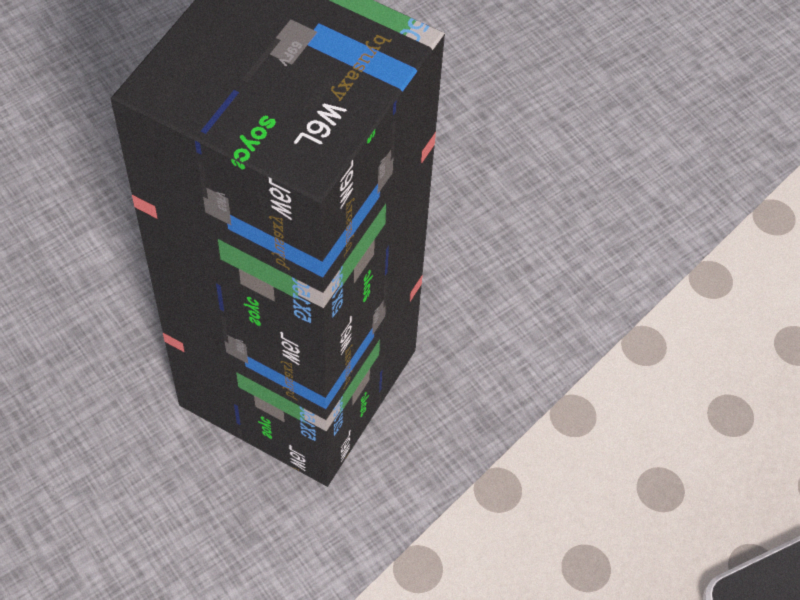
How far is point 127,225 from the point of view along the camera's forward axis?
24.84 inches

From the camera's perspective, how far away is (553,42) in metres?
0.692

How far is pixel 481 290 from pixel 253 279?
7.17 inches

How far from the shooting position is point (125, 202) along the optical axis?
0.637 metres

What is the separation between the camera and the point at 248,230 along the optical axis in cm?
43.3

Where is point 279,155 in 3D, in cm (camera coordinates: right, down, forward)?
(-3.4, -4.1, 40.4)

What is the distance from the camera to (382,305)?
1.690 feet

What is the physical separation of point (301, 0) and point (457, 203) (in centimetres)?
22.2

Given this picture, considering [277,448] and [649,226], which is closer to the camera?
[277,448]

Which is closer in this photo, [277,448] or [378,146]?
[378,146]

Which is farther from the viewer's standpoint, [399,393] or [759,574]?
[399,393]

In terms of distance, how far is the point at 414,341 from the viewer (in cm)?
59.3

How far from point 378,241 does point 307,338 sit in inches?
1.55

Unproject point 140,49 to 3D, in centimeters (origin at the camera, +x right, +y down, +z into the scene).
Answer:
(-12.3, -11.8, 68.1)

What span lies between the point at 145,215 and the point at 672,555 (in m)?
0.248

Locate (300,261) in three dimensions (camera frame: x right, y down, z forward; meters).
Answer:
(-0.030, -0.012, 0.431)

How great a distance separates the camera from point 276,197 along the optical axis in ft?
1.339

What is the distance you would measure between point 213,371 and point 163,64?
15.2 centimetres

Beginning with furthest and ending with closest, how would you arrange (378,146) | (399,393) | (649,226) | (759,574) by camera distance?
(649,226), (399,393), (759,574), (378,146)

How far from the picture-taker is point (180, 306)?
506 mm

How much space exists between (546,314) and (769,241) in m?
0.108

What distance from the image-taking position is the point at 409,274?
0.531 metres

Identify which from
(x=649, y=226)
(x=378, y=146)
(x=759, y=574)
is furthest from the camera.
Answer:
(x=649, y=226)
